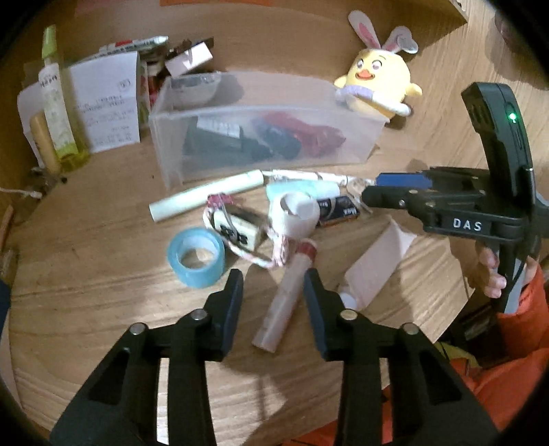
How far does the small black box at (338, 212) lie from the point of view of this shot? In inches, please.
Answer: 7.4 inches
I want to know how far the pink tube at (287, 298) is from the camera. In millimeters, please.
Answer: 122 millimeters
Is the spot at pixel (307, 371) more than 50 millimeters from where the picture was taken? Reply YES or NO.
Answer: YES
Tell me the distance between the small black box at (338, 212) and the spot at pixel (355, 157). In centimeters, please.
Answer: 11.1 centimeters
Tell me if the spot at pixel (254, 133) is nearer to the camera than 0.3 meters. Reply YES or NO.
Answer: YES
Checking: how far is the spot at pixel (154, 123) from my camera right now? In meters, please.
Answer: 0.129 meters
